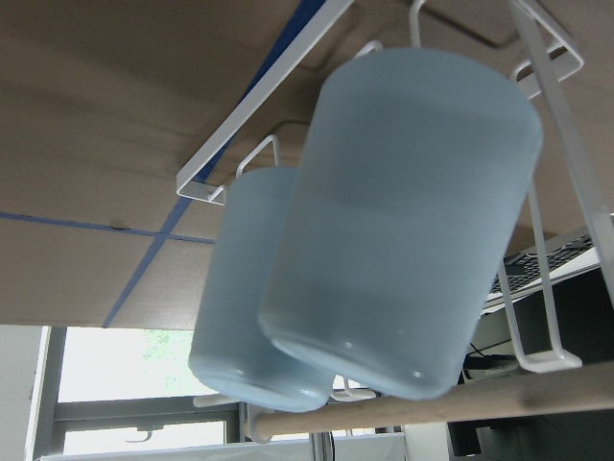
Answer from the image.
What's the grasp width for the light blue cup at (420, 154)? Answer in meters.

0.065 m

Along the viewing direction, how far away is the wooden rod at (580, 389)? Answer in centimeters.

14.1 cm

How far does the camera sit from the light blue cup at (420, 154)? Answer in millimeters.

119 mm

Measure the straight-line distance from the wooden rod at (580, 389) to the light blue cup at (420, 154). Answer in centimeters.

9.3 cm

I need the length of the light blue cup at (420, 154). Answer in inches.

3.7 in

